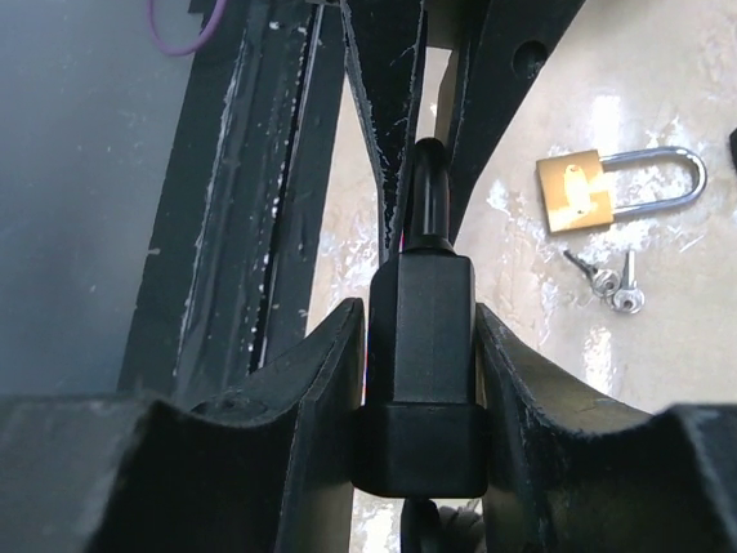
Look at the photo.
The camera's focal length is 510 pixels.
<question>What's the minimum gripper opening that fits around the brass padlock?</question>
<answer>4.9 cm.</answer>
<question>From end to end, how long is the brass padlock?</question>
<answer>11.5 cm.</answer>
